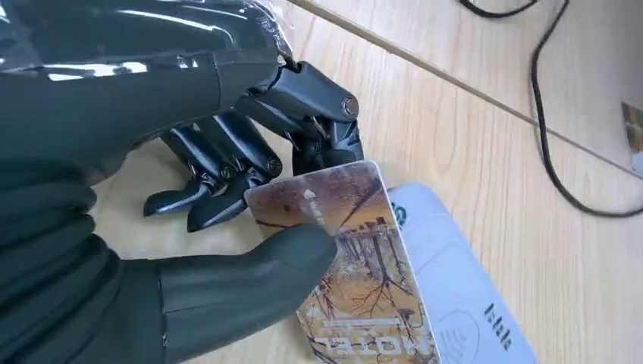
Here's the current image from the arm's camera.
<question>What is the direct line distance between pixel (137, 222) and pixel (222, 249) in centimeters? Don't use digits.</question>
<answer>Four centimetres</answer>
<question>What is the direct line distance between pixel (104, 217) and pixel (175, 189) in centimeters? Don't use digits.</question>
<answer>Three centimetres</answer>
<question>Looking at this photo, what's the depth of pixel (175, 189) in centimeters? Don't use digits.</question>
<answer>Fourteen centimetres</answer>
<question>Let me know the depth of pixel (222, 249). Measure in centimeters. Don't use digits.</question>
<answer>Fourteen centimetres</answer>
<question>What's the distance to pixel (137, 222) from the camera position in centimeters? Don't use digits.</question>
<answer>Thirteen centimetres</answer>
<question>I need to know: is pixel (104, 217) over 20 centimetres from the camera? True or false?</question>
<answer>False</answer>
